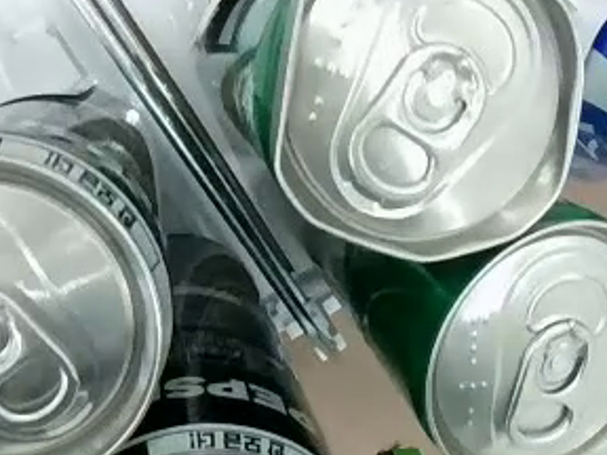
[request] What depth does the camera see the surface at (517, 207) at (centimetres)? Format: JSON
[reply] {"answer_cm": 11.6}
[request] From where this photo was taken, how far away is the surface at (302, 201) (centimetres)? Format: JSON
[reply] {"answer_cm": 11.1}
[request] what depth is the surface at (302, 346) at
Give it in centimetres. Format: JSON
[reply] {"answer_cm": 27.6}
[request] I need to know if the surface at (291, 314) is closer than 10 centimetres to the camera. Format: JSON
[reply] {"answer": false}
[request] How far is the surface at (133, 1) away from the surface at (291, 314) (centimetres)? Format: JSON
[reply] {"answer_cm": 11.6}
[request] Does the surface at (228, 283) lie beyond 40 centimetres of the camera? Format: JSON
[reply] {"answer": false}
